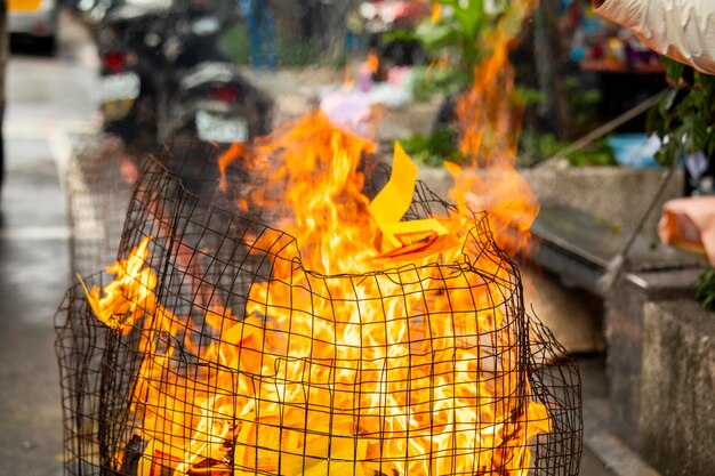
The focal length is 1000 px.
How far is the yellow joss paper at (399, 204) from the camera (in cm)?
312.1
